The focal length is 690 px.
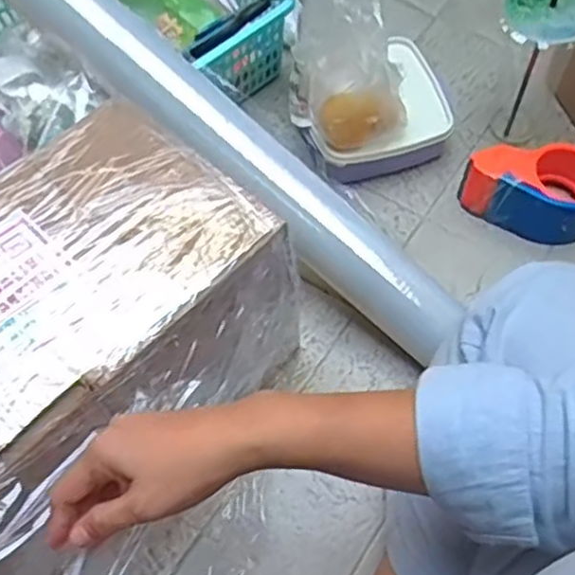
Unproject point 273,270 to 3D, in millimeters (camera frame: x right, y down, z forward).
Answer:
(-9, -9, 511)

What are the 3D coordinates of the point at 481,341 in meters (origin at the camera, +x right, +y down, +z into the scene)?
(0.145, 0.042, 0.501)

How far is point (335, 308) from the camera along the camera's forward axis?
2.281 ft

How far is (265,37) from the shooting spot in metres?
0.808

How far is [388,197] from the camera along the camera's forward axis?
775mm

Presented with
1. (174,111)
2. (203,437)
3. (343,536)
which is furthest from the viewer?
(174,111)

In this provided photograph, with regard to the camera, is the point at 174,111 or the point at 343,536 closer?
the point at 343,536

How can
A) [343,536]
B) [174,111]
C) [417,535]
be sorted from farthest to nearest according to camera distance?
[174,111], [343,536], [417,535]

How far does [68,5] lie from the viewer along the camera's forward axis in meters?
0.669

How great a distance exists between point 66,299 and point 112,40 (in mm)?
295

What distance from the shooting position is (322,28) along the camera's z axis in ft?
2.194

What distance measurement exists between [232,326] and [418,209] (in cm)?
32.8

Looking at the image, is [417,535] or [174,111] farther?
[174,111]

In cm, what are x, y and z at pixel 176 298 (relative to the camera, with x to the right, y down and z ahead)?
(-7.2, 1.1, 47.0)

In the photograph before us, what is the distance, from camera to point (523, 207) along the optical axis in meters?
0.706

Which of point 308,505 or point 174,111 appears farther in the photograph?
point 174,111

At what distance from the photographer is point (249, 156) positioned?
0.654 meters

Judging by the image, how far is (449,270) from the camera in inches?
28.63

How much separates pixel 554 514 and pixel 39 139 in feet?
1.768

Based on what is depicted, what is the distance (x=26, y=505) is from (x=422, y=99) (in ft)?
1.946

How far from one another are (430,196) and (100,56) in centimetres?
34.6

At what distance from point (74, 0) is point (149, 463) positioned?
46.7cm

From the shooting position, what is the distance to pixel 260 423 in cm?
36.8
